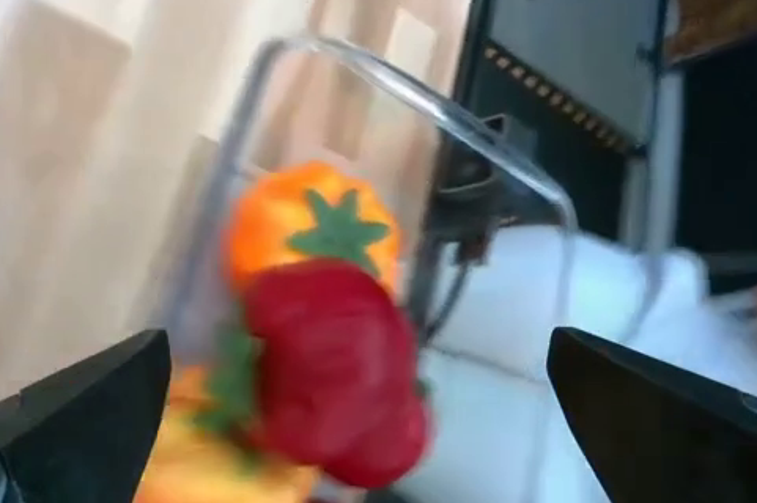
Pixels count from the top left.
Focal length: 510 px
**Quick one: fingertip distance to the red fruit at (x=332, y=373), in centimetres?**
5.1 cm

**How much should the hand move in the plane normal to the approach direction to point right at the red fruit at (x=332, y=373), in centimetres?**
left by 0.4 cm and down by 3.0 cm

